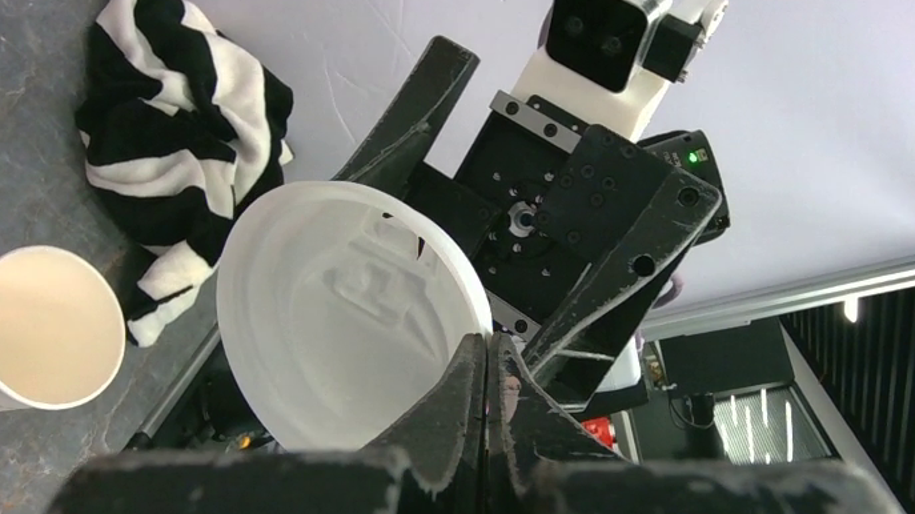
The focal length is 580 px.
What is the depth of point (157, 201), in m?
0.485
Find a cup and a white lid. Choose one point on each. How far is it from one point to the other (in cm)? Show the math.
Cup: pixel (24, 321), depth ≈ 32.6 cm
White lid: pixel (349, 310), depth ≈ 16.6 cm
Difference across the image ≈ 22.8 cm
Depth difference = 32.6 - 16.6 = 16.0 cm
Total distance = √(difference across the image² + depth difference²) = √(22.8² + 16.0²) = 27.9 cm
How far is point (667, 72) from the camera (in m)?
0.234
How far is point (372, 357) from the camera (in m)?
0.167
